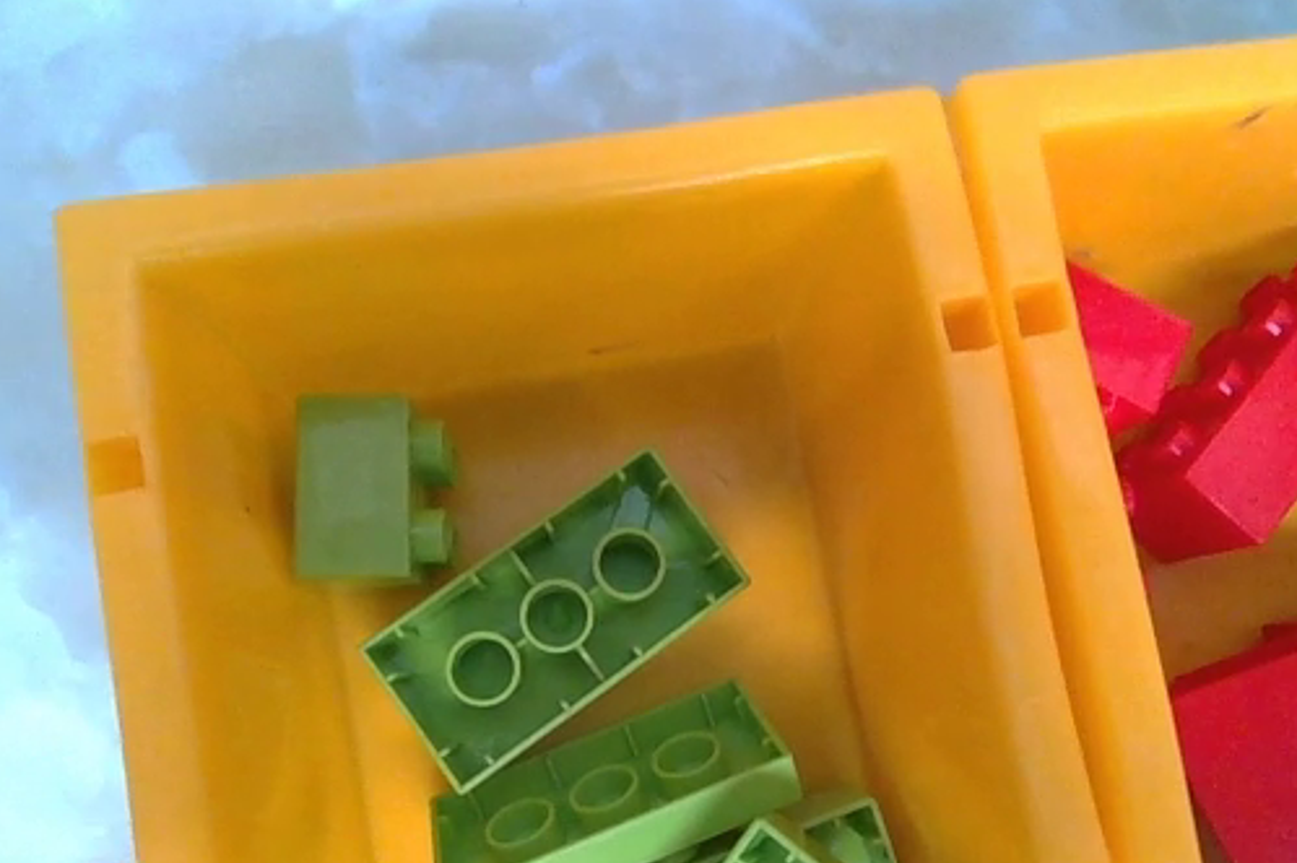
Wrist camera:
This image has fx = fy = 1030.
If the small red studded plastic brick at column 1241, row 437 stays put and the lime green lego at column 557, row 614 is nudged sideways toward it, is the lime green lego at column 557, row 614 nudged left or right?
right
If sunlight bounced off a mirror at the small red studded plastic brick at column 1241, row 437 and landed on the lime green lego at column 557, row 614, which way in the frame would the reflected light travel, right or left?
left
